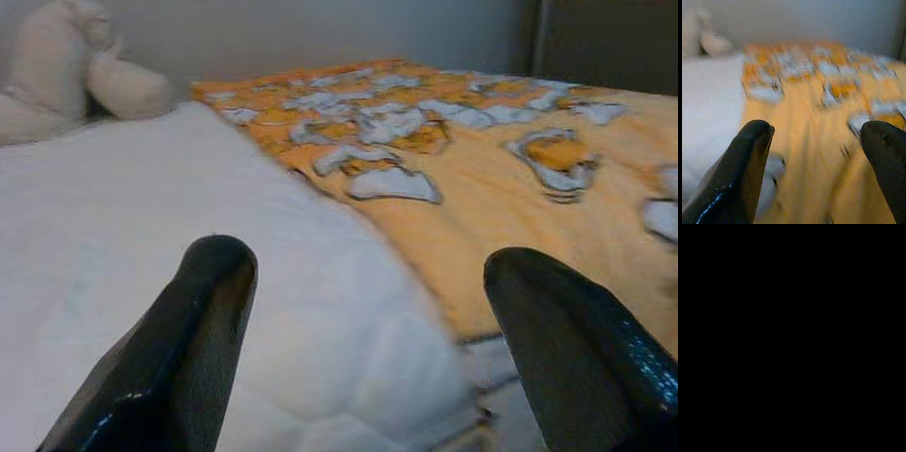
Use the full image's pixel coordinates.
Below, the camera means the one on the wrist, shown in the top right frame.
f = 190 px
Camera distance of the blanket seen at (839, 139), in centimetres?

45.3cm

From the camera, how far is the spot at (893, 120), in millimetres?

484mm

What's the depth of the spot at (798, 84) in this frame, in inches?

27.3in

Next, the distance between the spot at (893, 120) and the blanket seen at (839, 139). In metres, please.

0.160m

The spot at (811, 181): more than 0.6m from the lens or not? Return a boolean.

false

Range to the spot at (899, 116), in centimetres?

49.4cm

